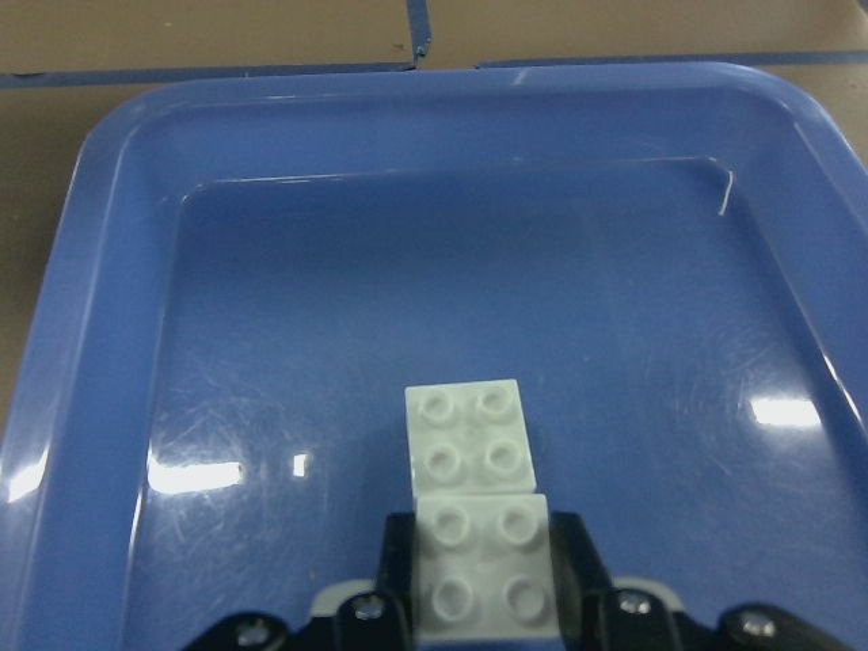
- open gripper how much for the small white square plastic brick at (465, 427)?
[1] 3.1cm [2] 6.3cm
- [1] 3.1cm
